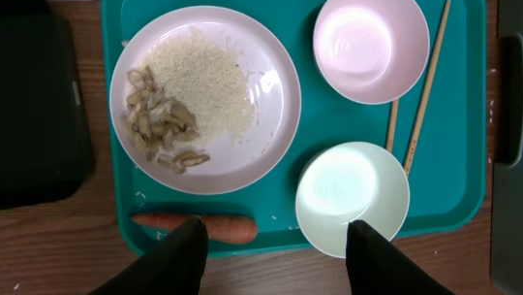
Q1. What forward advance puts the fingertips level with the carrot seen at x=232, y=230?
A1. approximately 168 mm

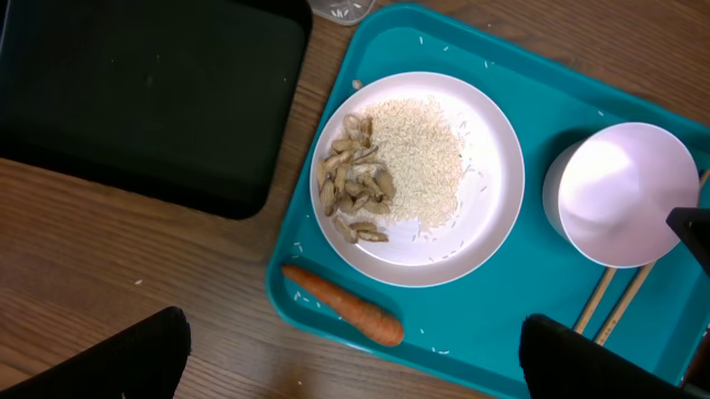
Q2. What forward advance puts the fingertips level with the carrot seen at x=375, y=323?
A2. approximately 169 mm

